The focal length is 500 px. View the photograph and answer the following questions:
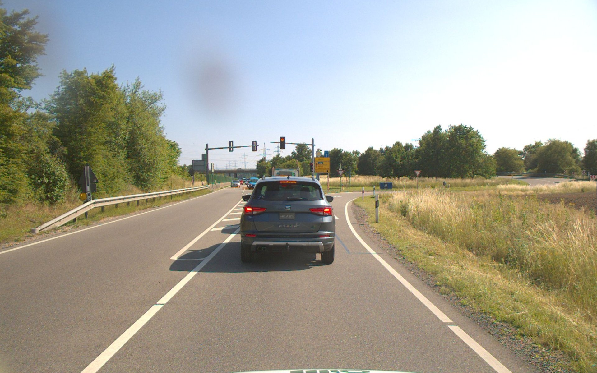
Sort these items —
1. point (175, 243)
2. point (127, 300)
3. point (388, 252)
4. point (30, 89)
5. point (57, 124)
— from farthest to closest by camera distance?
point (57, 124), point (30, 89), point (175, 243), point (388, 252), point (127, 300)

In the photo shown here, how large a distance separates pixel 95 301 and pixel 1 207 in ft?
42.9

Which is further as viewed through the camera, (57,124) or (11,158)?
(57,124)

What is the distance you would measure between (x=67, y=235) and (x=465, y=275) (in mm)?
10744

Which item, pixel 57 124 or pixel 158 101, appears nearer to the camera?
pixel 57 124

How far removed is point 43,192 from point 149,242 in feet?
38.0

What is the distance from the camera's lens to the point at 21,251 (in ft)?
35.5

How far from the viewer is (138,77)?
132 ft

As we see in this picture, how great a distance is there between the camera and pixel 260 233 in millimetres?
8958

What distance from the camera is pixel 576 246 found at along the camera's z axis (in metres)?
8.35

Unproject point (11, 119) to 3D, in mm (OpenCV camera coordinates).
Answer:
(-9908, -2072, 17019)

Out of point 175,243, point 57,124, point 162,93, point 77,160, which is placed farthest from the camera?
point 162,93

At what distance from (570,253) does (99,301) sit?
24.6ft

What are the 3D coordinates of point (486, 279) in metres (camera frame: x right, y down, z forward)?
(2.86, 1.43, 7.85)

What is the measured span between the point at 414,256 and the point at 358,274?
9.10 ft

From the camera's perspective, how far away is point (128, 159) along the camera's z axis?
37.0 m

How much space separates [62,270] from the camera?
339 inches

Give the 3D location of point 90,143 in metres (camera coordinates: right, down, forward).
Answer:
(-11.06, -1.97, 26.03)

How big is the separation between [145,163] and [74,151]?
1298 centimetres

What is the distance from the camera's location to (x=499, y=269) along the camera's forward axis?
9.32 m

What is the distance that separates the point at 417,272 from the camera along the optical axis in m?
9.00

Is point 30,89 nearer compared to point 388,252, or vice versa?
point 388,252

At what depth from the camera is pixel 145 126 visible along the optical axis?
37.7 m
